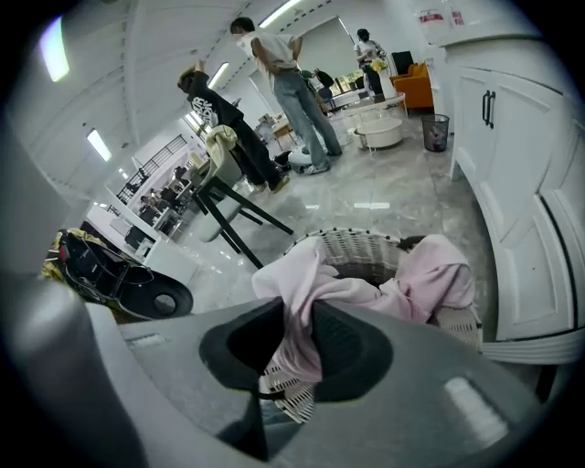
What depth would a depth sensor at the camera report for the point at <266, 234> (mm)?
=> 1183 mm.
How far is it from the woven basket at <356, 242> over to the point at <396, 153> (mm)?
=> 1216 mm.
